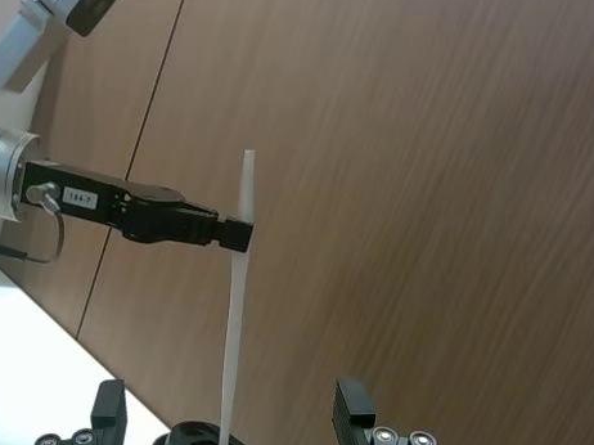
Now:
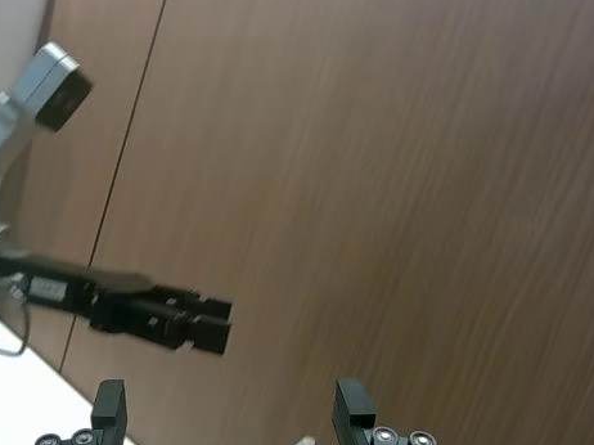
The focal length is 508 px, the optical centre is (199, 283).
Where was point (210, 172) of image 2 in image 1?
[233, 143]
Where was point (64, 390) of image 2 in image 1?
[80, 356]
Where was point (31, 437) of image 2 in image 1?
[47, 398]
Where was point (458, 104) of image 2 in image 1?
[490, 75]
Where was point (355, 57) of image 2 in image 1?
[386, 26]
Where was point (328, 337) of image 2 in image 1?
[345, 309]
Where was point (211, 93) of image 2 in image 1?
[237, 62]
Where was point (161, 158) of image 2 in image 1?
[184, 128]
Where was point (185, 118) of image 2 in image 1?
[210, 88]
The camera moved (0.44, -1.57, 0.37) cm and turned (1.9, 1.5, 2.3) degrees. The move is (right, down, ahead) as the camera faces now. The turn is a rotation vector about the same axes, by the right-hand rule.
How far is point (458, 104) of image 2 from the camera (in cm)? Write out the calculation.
Match in image 1: (490, 75)
Lens distortion: small
With the camera's turn undone = (490, 75) rotated by (-1.9, -1.5, -2.3) degrees = (461, 86)
Disparity in y = 86 − 104 = -18 px
Pixels from centre = 86 − 283 = -197 px
Depth = (focal length × move down − pixels from centre × move ahead) ÷ disparity = (508 × (-1.57) − (-197) × 0.37) ÷ (-18) = (-797.56 − (-72.89)) ÷ (-18) = -724.67 ÷ (-18) = 40.3 cm
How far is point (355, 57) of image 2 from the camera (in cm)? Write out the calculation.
Match in image 1: (386, 26)
Lens distortion: small
With the camera's turn undone = (386, 26) rotated by (-1.9, -1.5, -2.3) degrees = (358, 42)
Disparity in y = 42 − 57 = -15 px
Pixels from centre = 42 − 283 = -241 px
Depth = (focal length × move down − pixels from centre × move ahead) ÷ disparity = (508 × (-1.57) − (-241) × 0.37) ÷ (-15) = (-797.56 − (-89.17)) ÷ (-15) = -708.39 ÷ (-15) = 47.2 cm
